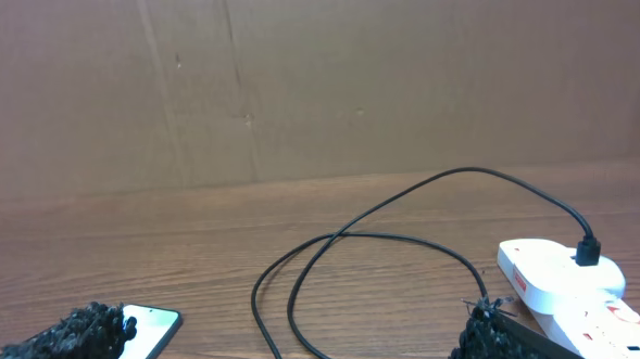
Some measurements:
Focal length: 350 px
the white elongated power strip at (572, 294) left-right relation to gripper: right
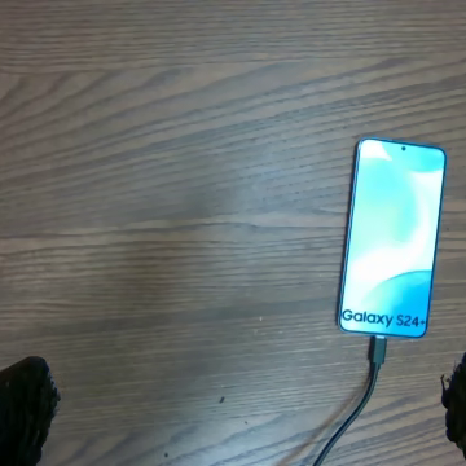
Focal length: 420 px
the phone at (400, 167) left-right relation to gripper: right
